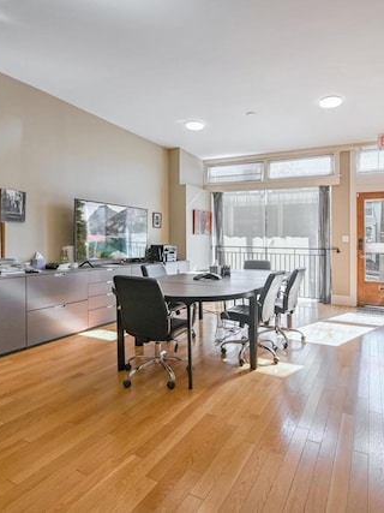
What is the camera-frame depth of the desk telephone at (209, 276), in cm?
354.9
